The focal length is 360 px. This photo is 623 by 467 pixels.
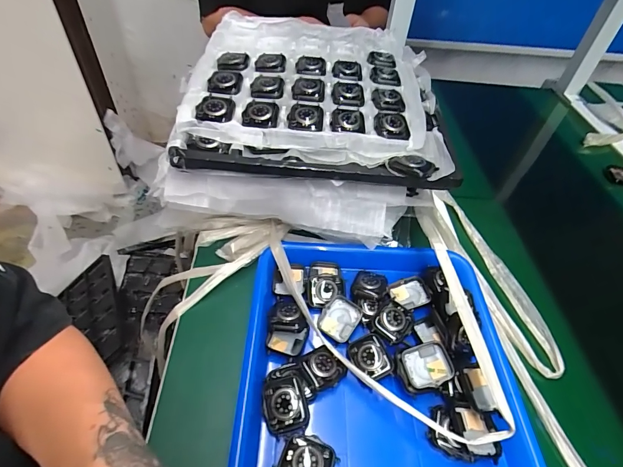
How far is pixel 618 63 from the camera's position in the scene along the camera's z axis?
4.238 feet

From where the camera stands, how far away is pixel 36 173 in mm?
1278

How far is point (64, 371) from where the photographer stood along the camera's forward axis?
11.15 inches

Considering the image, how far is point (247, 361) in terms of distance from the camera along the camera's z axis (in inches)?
13.88

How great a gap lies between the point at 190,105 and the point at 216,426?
33.1cm

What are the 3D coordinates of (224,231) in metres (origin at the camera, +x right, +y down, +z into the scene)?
(-0.109, -0.003, 0.463)

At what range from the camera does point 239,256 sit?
420 millimetres

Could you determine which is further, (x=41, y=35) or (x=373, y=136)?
(x=41, y=35)

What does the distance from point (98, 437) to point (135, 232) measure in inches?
49.81

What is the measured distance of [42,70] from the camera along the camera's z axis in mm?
1110

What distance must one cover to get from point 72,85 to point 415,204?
123.2 centimetres

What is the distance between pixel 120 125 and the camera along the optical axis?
1.281 meters

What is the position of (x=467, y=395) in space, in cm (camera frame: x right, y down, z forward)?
(14.1, 14.5, 33.0)

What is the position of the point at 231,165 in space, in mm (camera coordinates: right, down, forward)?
(-80, -69, 368)

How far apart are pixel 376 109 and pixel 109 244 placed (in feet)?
3.740

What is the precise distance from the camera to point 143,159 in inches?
54.09

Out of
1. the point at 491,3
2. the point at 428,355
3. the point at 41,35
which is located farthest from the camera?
the point at 491,3

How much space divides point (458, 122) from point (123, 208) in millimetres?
1268

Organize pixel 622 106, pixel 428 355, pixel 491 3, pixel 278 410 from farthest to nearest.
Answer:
pixel 491 3, pixel 622 106, pixel 428 355, pixel 278 410

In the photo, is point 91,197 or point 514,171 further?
point 91,197

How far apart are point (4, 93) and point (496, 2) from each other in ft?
5.336

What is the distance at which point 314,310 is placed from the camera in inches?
15.72

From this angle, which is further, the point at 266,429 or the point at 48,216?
the point at 48,216
